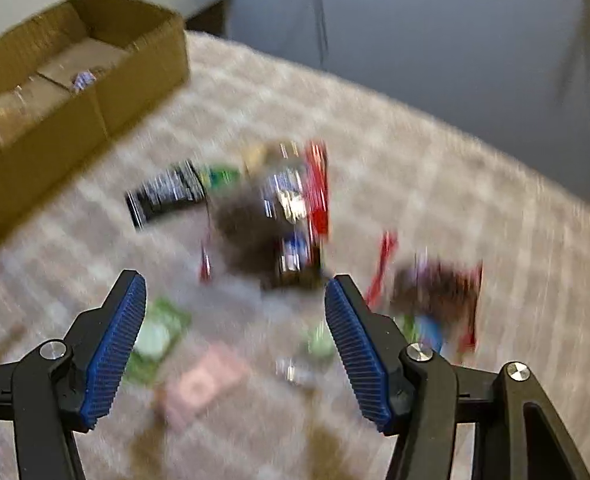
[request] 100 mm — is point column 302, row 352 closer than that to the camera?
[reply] no
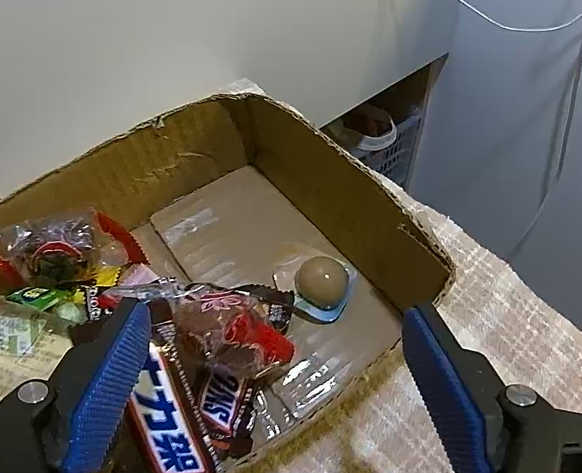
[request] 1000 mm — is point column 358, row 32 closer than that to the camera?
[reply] yes
